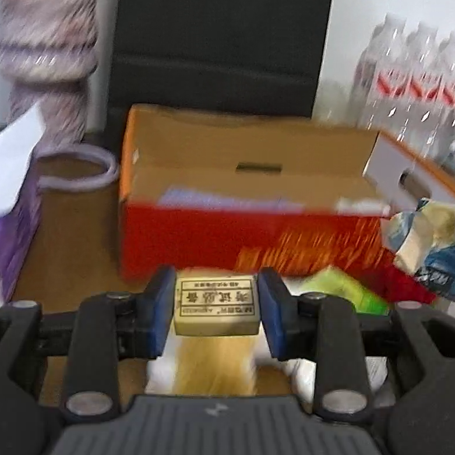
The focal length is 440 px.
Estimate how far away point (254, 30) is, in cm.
49.5
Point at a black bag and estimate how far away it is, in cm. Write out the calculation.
Location: (221, 11)
Edges: (114, 18), (323, 50)
Apparent size = √((323 - 114)² + (50 - 18)²) = 211 px
Physical size ≈ 24.9 cm
Distance from the camera = focal length · physical size / apparent size = 440 · 24.9 / 211 = 51.9 cm
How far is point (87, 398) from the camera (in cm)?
6.0
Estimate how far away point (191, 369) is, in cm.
19.6
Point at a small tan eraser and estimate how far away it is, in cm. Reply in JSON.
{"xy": [215, 305], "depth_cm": 13.4}
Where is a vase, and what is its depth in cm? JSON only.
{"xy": [47, 53], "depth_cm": 46.2}
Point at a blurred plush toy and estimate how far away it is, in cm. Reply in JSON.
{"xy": [215, 367], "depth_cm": 20.1}
